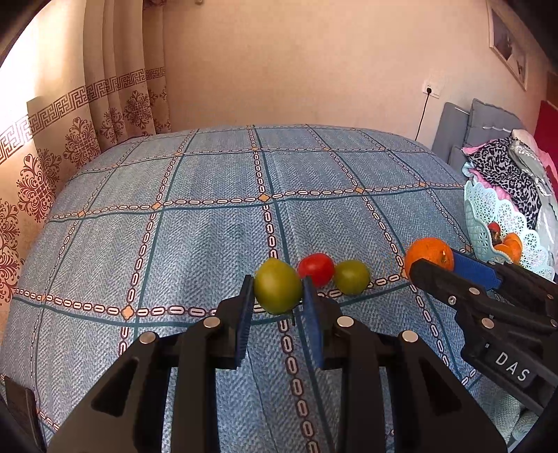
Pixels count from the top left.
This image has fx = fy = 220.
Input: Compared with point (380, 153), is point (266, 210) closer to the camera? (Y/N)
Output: Y.
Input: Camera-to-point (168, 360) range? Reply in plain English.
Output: The distance from the camera to point (168, 360) comes out to 6.5 cm.
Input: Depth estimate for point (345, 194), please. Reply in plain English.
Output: Measured from the camera, point (345, 194) is 26.0 cm away.
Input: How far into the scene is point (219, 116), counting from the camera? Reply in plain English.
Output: In this image, the depth of point (219, 116) is roughly 96.5 cm.
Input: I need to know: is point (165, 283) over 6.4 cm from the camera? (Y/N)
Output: Y.
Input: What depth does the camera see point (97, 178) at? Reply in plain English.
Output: From the lens, point (97, 178) is about 26.2 cm away.
